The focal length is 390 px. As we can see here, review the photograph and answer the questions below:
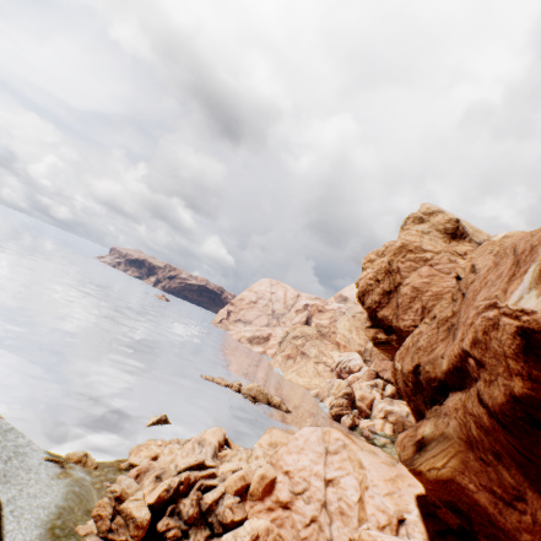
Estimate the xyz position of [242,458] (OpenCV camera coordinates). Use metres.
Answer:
(-2.06, 13.57, 26.92)

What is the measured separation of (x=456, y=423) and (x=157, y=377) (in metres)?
49.4

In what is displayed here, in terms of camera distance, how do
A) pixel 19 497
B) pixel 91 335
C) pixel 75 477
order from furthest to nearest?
pixel 91 335
pixel 75 477
pixel 19 497

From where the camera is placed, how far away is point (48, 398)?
35.9 meters

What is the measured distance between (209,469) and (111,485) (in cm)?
709

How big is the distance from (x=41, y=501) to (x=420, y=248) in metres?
49.3

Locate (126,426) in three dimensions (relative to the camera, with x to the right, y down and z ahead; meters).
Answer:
(-14.42, 15.74, 37.14)

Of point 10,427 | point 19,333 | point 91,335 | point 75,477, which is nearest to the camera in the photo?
point 75,477

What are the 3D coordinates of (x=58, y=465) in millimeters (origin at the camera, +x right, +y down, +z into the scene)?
(-15122, 13960, 25816)

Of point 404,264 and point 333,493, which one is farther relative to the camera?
point 404,264

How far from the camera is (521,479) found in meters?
13.4

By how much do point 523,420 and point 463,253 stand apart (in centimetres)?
4690

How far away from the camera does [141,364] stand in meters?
59.9

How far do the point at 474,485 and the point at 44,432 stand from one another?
30677 mm

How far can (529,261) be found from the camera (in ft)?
46.3

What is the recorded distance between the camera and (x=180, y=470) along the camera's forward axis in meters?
24.6

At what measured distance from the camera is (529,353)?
12565mm

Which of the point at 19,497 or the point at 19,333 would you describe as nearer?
the point at 19,497

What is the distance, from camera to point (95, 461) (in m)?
28.0

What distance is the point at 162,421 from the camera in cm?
4117

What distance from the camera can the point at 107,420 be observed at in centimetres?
3663

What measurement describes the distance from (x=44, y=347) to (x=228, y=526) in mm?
37958

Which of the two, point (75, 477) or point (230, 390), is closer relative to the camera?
point (75, 477)
